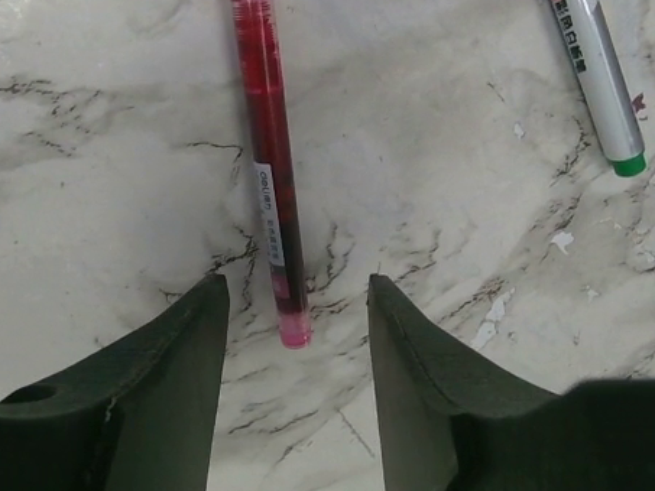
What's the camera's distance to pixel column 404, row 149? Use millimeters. The depth is 157mm.
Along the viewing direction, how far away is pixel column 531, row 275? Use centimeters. Pixel column 531, row 275 sits about 18.7cm away.
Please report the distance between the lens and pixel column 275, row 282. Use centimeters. Depth: 15.9cm.
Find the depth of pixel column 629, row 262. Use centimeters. 19.4cm.
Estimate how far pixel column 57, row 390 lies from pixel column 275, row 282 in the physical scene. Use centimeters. Around 8.6cm.
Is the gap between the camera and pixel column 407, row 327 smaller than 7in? Yes.
